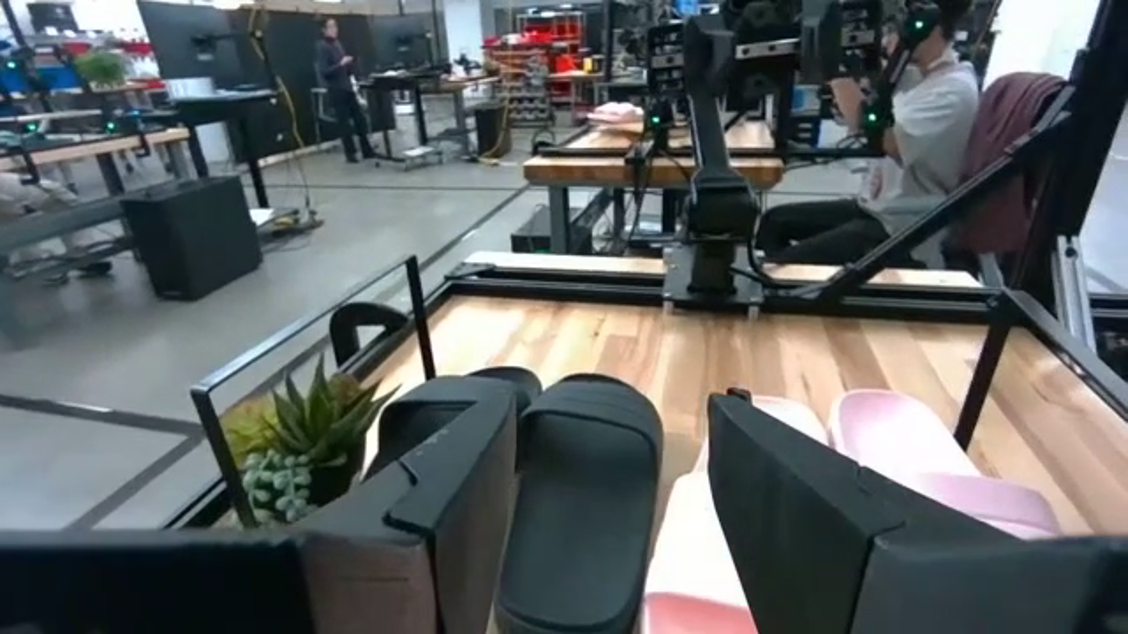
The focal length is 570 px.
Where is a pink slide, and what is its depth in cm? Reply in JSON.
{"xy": [890, 434], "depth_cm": 38.2}
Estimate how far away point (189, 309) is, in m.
3.182
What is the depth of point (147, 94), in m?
3.545
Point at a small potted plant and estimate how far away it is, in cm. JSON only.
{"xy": [295, 432], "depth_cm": 39.7}
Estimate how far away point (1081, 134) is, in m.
0.567
